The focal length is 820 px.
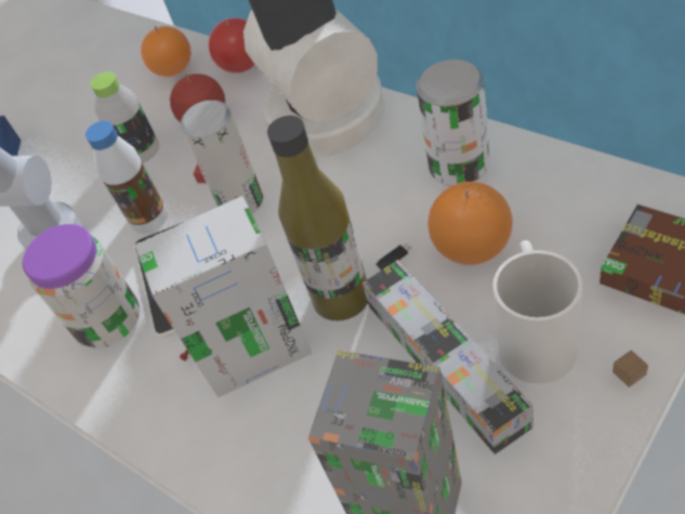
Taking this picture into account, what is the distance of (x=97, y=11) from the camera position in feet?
4.079

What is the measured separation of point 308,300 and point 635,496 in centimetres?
72.4

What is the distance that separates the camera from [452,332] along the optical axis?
2.383ft

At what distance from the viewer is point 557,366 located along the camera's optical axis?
710 millimetres

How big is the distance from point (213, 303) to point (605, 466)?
34.8cm

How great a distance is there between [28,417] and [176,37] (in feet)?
2.854

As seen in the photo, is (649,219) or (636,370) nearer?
(636,370)

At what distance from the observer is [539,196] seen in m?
0.860

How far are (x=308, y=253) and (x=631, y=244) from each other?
299 millimetres

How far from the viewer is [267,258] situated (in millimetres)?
673

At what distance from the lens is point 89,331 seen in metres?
0.815

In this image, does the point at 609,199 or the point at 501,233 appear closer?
the point at 501,233

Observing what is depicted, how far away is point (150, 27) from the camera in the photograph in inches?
46.81

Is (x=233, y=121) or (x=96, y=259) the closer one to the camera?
(x=96, y=259)

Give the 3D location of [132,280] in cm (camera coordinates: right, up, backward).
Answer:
(-23.0, -2.6, -89.5)

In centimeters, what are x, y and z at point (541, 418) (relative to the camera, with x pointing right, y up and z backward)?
(17.1, -13.9, -70.8)

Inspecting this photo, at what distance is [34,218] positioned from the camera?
0.893m
